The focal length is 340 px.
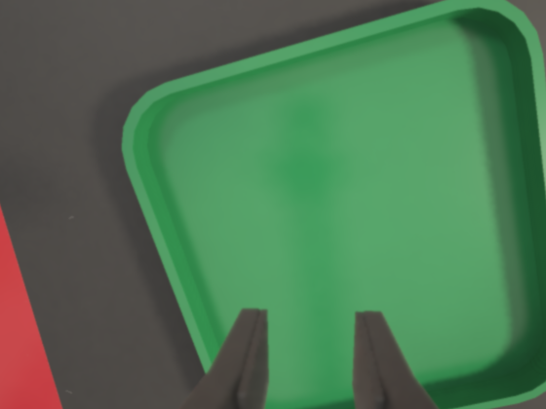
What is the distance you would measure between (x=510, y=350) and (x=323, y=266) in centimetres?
13.7

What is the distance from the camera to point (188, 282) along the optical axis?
214 mm

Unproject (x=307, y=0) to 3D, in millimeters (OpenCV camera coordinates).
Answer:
(19, -108, 178)

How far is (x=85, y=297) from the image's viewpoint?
236 mm

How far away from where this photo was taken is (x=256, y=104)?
191mm

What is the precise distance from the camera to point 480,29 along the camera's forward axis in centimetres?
17.0

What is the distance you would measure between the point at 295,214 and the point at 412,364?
0.425 feet

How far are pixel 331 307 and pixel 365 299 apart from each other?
0.022m

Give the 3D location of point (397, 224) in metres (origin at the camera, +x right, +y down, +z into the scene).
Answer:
(0.075, 0.012, 0.200)

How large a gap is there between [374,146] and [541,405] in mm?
218

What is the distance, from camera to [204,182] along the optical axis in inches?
8.09

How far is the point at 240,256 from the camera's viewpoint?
0.215m

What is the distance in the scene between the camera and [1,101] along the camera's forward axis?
0.208 m

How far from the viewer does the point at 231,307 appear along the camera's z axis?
0.224 metres

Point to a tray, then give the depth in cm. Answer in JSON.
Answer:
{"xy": [368, 207], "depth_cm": 19.9}
